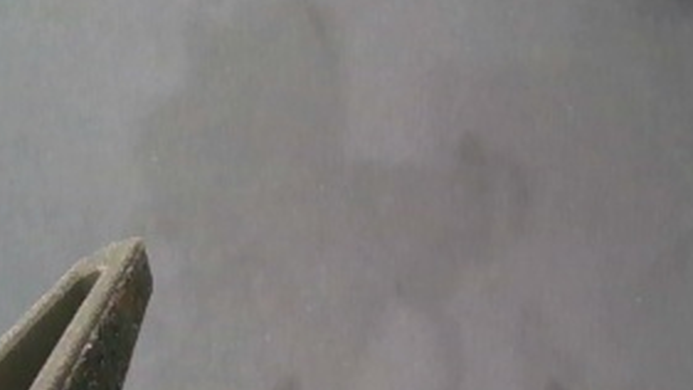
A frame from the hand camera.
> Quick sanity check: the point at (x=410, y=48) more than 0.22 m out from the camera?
yes
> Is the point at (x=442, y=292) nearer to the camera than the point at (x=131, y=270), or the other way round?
point at (x=131, y=270)
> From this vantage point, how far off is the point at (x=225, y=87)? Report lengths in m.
0.347
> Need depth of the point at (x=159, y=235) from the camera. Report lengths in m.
0.335
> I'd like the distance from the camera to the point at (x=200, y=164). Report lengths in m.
0.341
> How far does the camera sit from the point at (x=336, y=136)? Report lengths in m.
0.341
